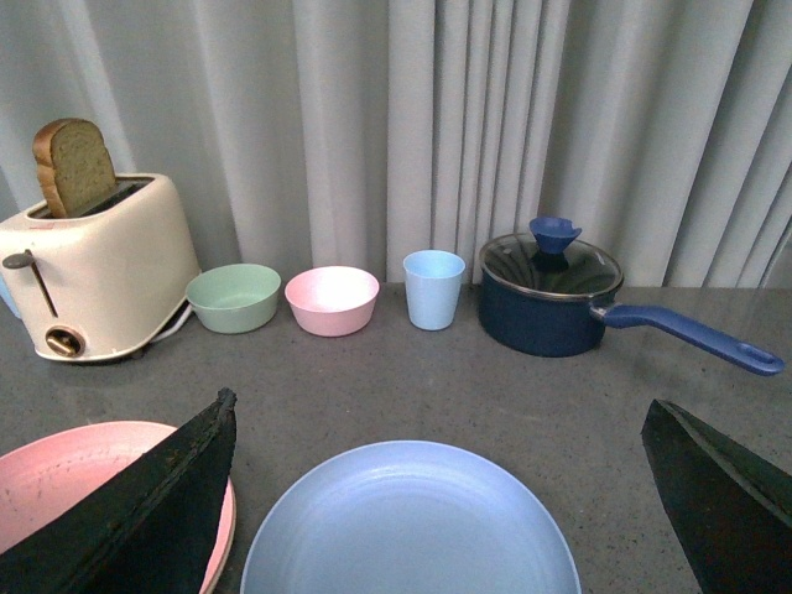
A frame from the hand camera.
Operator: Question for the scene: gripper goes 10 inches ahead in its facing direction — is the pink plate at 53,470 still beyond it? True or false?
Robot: false
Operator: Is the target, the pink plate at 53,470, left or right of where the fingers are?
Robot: left
